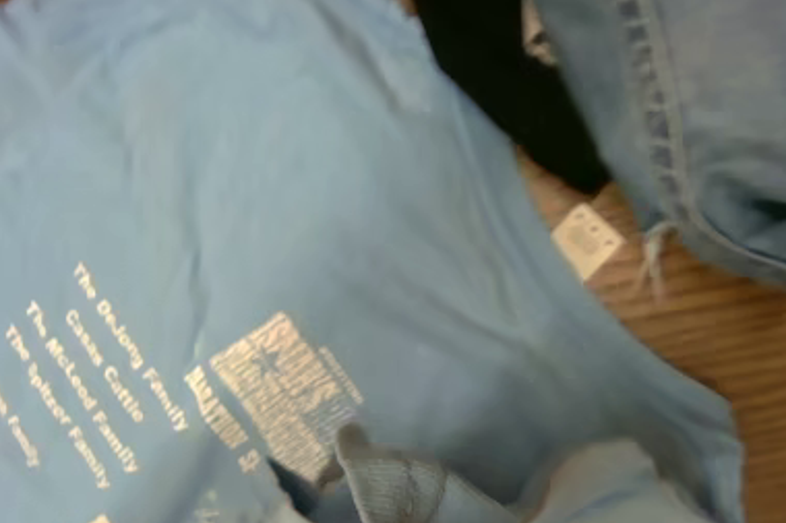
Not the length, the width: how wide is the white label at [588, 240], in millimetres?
26 mm.

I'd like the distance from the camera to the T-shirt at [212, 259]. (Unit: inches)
13.8 in.

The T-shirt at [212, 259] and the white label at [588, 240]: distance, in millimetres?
188 mm.

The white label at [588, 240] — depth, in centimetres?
29.9 cm.

